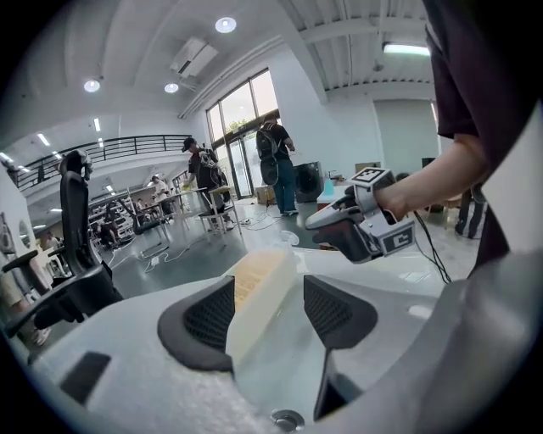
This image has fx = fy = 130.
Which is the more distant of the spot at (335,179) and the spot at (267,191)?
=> The spot at (267,191), by depth.
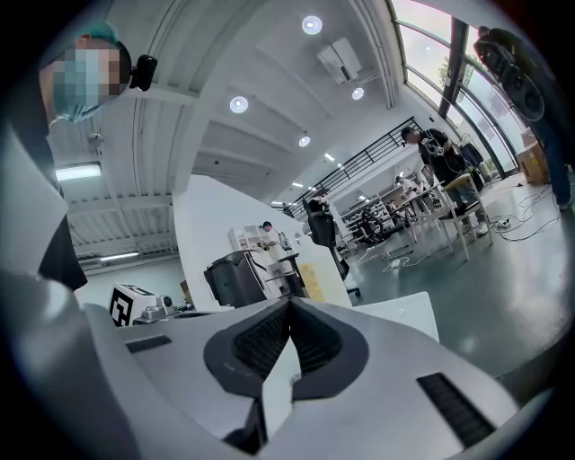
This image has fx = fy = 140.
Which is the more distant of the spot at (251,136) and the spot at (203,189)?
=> The spot at (251,136), by depth.
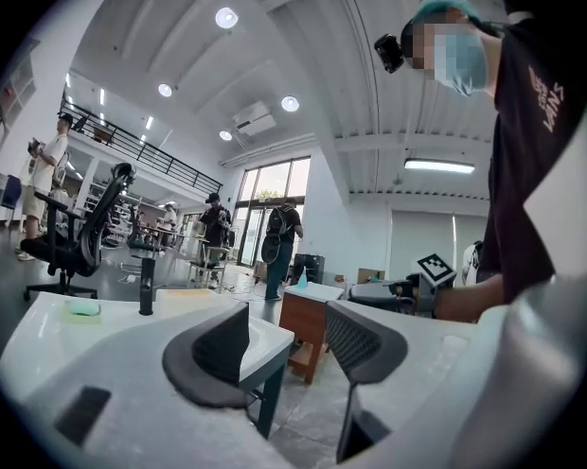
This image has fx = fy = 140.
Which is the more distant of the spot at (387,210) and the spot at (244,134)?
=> The spot at (244,134), by depth.
